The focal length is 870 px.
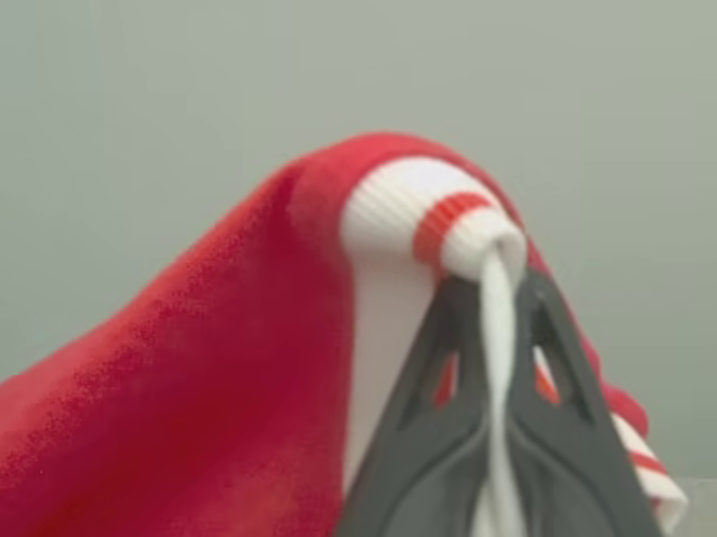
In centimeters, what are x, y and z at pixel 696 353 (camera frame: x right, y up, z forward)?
(27.2, -6.8, 66.8)

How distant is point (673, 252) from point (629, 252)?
0.109 ft

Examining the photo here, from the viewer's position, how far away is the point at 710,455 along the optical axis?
707 millimetres

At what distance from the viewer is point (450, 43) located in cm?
59.3

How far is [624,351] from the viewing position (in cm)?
67.7

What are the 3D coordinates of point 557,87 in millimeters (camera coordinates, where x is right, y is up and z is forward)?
(141, 128, 593)

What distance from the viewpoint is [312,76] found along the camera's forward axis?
0.623 meters

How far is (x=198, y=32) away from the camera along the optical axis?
0.625 metres

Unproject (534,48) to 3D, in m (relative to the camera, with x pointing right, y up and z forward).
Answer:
(0.122, 0.153, 0.583)

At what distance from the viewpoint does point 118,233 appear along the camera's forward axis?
0.713 metres

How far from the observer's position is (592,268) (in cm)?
65.1

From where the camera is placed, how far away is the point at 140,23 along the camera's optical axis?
629mm

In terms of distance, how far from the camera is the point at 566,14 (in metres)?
0.569
